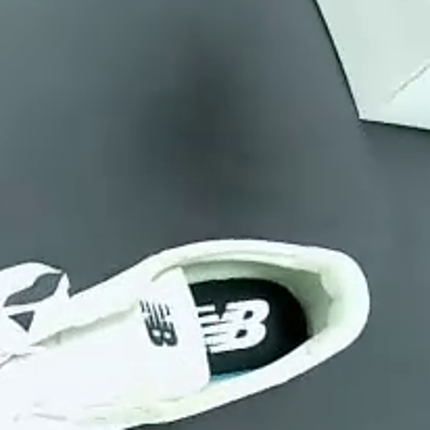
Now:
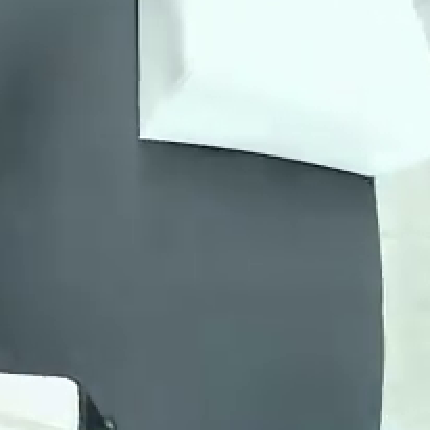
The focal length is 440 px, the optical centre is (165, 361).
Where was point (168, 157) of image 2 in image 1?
[387, 142]
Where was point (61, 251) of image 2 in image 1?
hidden
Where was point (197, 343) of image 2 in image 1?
out of view
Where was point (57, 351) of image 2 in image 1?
[314, 386]
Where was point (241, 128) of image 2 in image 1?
out of view
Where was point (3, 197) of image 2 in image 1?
[220, 192]
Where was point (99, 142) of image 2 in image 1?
[315, 125]
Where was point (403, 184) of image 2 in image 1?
out of view
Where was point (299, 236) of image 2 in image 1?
out of view
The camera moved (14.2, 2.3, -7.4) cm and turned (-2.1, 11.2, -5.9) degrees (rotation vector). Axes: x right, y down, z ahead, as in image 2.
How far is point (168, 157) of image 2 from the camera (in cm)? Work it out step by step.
Same point in image 1: (387, 142)
Lens distortion: too large to triangulate
Depth by eye ≈ 40.3 cm
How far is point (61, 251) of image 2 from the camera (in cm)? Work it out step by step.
Same point in image 1: hidden, so can't triangulate
Depth by eye ≈ 38.0 cm
